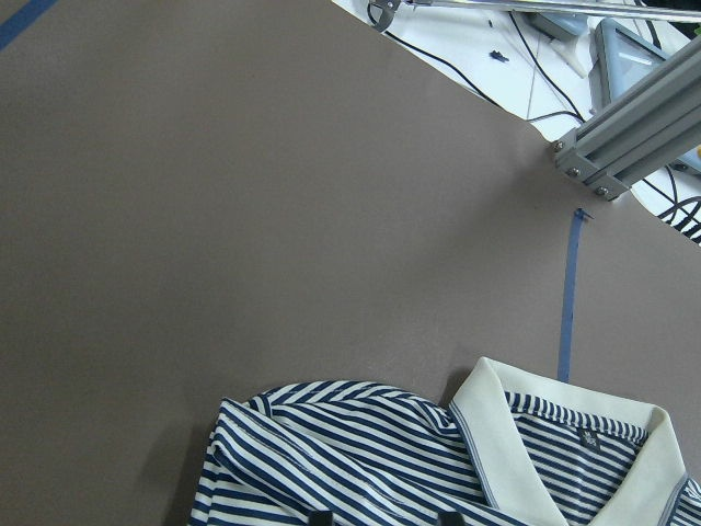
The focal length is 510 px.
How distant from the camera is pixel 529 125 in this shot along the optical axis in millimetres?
448

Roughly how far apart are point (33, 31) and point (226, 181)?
0.441 feet

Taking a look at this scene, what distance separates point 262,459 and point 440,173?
24.2 cm

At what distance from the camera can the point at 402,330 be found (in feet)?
1.022

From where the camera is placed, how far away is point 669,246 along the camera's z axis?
0.472 metres

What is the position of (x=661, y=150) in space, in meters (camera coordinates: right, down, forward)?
(0.241, -0.090, 0.395)

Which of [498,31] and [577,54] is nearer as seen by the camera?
[498,31]

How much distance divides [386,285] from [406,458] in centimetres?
10.2

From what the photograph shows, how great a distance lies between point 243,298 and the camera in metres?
0.276

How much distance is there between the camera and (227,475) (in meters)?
0.229

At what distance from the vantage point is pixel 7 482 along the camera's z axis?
0.202 m

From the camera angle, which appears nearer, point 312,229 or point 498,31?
point 312,229

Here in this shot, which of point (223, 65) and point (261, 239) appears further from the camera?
point (223, 65)

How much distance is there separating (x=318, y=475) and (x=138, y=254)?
14.1 centimetres

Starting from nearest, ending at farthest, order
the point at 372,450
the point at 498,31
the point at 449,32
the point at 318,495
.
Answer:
the point at 318,495 < the point at 372,450 < the point at 449,32 < the point at 498,31

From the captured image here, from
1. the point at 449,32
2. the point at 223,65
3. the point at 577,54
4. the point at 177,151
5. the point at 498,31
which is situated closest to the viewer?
the point at 177,151

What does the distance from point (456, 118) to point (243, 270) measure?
0.230 m

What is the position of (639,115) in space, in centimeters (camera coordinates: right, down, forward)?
(21.5, -11.2, 37.9)

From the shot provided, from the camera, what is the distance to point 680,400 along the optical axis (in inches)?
15.61

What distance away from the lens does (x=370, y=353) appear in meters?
0.296

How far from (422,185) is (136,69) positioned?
199mm

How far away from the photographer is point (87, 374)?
0.229 meters

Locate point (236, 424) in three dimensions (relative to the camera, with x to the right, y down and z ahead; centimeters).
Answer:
(-5.1, 7.1, 22.8)
